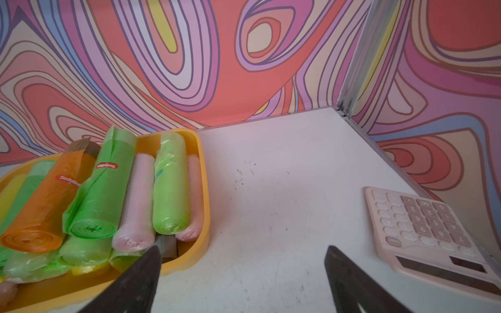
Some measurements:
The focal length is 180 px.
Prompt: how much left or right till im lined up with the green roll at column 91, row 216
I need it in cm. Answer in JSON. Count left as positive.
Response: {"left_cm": 16.7}

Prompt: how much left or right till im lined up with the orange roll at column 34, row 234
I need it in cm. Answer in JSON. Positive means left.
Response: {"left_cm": 21.6}

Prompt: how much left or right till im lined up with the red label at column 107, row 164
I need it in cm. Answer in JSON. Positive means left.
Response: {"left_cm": 18.1}

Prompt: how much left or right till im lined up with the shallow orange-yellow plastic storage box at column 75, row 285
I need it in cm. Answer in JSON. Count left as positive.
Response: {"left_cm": 24.4}

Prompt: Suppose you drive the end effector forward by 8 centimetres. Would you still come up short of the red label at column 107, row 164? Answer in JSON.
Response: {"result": true}

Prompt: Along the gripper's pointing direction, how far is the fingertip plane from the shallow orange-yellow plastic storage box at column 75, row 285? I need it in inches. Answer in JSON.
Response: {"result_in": 3.4}

